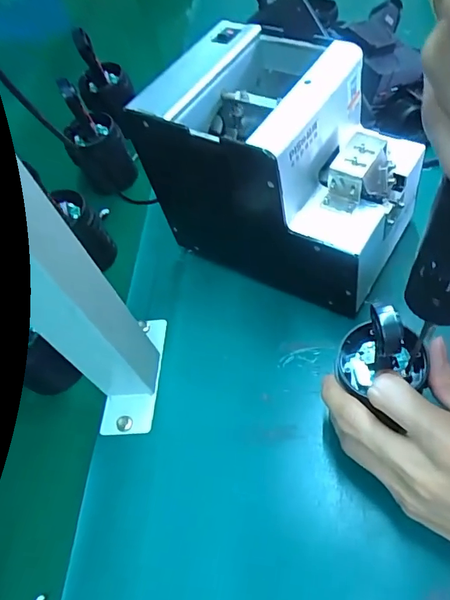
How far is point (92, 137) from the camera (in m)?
0.445
